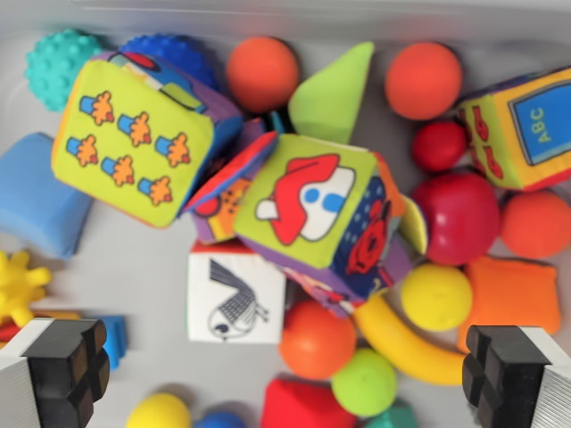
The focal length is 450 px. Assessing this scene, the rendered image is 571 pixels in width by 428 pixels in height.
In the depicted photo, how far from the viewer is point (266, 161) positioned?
297 millimetres

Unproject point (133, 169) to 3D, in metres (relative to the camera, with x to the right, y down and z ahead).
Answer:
(-0.092, -0.026, 0.261)

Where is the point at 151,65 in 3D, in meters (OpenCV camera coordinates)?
(-0.084, -0.090, 0.271)

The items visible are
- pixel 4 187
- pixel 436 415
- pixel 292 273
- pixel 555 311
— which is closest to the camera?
pixel 292 273

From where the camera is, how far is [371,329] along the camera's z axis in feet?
1.37

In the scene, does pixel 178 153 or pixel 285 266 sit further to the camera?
pixel 285 266

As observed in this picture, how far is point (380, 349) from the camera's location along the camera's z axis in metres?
0.42

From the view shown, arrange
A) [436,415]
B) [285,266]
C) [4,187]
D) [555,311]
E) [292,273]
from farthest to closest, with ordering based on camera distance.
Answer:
[436,415] > [555,311] > [4,187] > [292,273] > [285,266]

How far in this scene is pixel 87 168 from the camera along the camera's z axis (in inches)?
10.42

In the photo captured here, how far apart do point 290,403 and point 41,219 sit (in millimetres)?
278

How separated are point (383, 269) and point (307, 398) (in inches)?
6.80

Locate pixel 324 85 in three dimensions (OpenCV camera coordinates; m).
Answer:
(0.023, -0.094, 0.327)

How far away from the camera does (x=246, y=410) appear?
0.47 metres

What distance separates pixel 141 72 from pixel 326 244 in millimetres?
141

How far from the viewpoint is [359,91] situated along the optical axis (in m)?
0.33

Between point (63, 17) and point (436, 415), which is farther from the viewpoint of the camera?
point (436, 415)

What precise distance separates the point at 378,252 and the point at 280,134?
0.10 m

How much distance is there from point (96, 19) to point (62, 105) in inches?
2.79

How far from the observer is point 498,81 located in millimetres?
394

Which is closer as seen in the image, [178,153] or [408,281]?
[178,153]

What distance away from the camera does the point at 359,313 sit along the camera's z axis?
0.42 metres

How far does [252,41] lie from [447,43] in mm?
161

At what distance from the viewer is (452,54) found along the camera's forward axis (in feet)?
1.18
